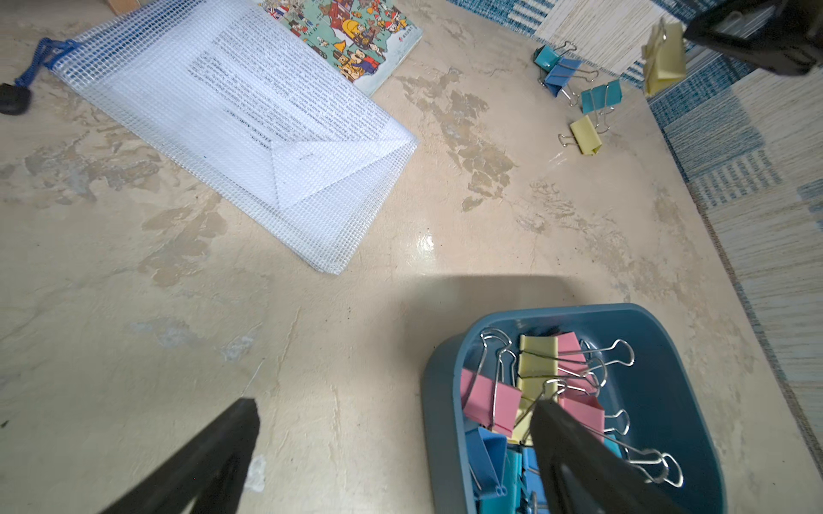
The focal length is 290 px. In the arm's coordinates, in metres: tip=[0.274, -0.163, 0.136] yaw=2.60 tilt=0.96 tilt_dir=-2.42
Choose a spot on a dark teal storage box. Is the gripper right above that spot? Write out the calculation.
Dark teal storage box: at (650, 388)
Spot straight below the gripper: (329, 402)
Offset right in the picture ≈ 0.299 m
Offset up in the picture ≈ 0.009 m
Picture right, in the arm's axes = (cos(yaw), sin(yaw)) = (cos(2.60), sin(2.60)) = (-0.857, 0.516)
Picture up, in the arm's axes = (-sin(yaw), cos(yaw)) = (-0.516, -0.857)
Move = offset right × picture right + offset up × picture up = 0.299 × (-0.857, 0.516) + 0.009 × (-0.516, -0.857) = (-0.261, 0.147) m
Goal = tip + move = (0.274, -0.163) + (-0.261, 0.147) = (0.013, -0.016) m
Length of the move = √((-0.261)² + 0.147²) = 0.300 m
Lined up (within 0.02 m)? 0.300 ≥ 0.02, so no
